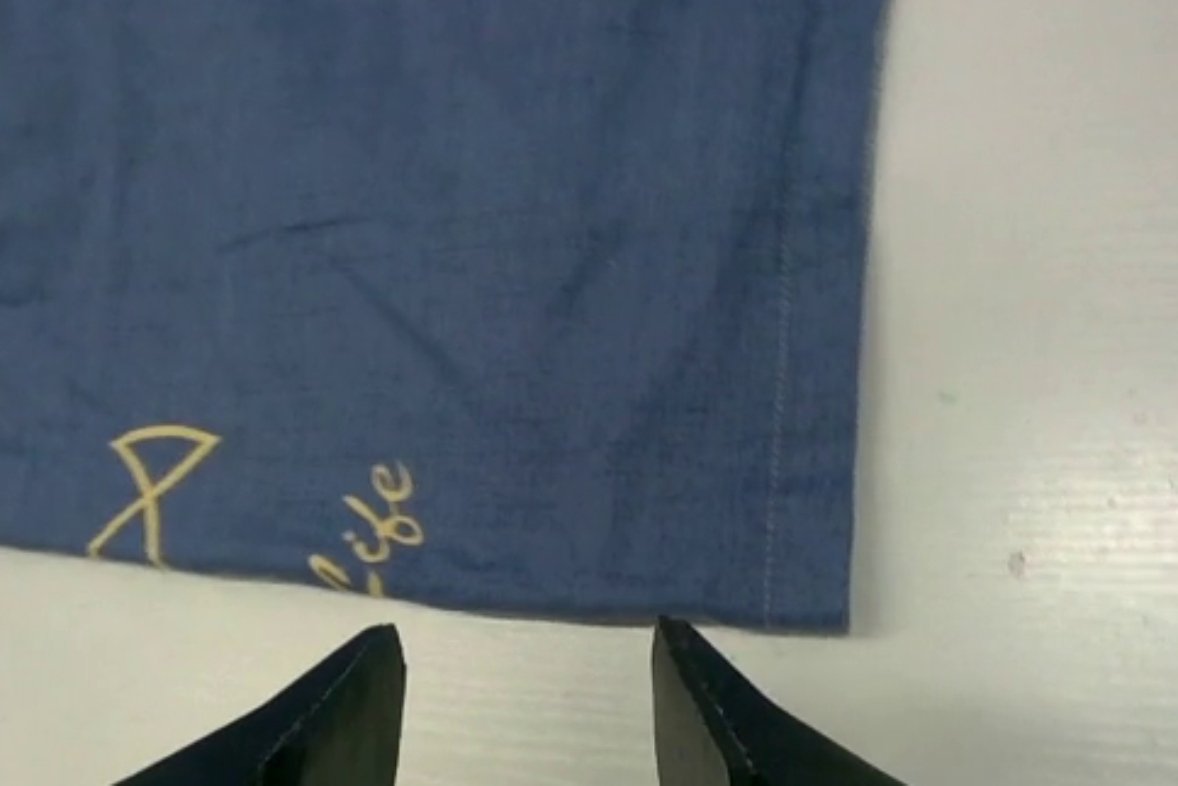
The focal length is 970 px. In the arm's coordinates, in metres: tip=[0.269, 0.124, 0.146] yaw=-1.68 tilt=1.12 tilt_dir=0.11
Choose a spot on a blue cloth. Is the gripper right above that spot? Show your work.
Blue cloth: pixel (417, 264)
Going straight down, the gripper lands at: (730, 671)
Offset right in the image: about -0.091 m
Offset up in the image: about 0.131 m
Image right, in the arm's axes = (cos(yaw), sin(yaw)) = (cos(-1.68), sin(-1.68)) = (-0.109, -0.994)
Image up, in the arm's axes = (-sin(yaw), cos(yaw)) = (0.994, -0.109)
Move = offset right * image right + offset up * image up = -0.091 * (-0.109, -0.994) + 0.131 * (0.994, -0.109) = (0.140, 0.076) m
Target = tip + move = (0.269, 0.124) + (0.140, 0.076) = (0.409, 0.200) m
Length of the move = sqrt(0.140^2 + 0.076^2) = 0.159 m
Lined up (within 0.02 m)? 0.159 >= 0.02, so no
